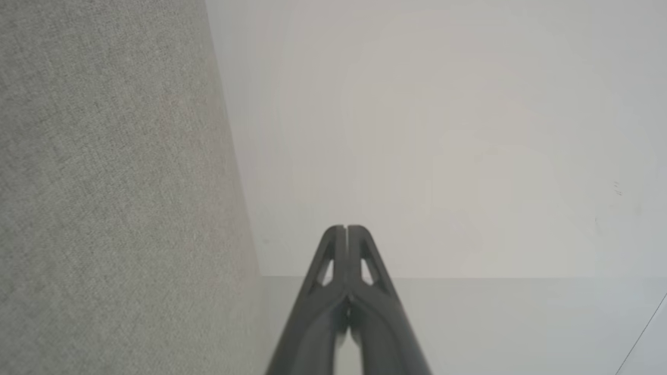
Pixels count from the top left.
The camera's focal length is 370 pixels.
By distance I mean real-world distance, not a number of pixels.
The distance of the spot at (438, 44) from the spot at (110, 60) is about 40.9 centimeters.
The range from the camera to the spot at (640, 116) is 49.1 centimeters.
The camera is separated from the spot at (438, 44) by 49.0 centimeters.
Of the spot at (245, 254) and the spot at (110, 60), the one in front from the camera's view is the spot at (110, 60).
From the spot at (245, 254) to the spot at (619, 81) it is 54.5 centimeters.
Looking at the spot at (574, 85) and the spot at (158, 165), what sits nearer the lens is the spot at (158, 165).
